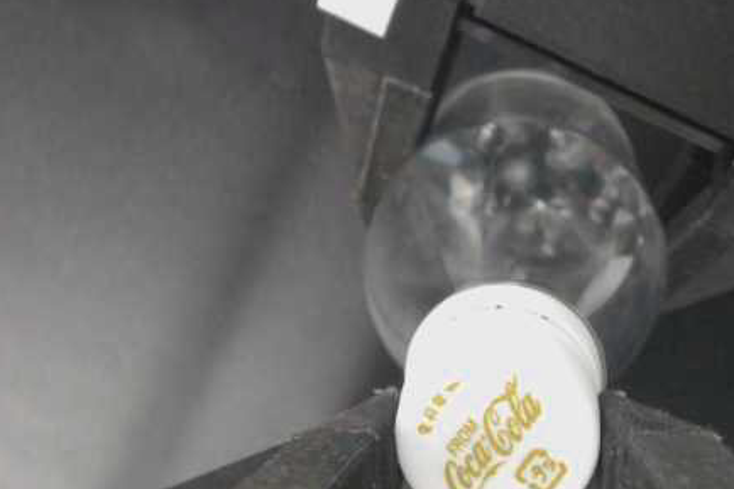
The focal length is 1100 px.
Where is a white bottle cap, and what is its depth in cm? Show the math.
Position in the image: (498, 432)
Edges: (398, 404), (597, 410)
Size in pixels = √((597 - 398)² + (410 - 404)²) = 199 px
Physical size ≈ 2.8 cm
Depth = focal length · physical size / size in pixels = 1100 · 2.8 / 199 = 15.5 cm
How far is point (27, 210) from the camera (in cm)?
34.8
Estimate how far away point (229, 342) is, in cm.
36.0
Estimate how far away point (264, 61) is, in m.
0.327
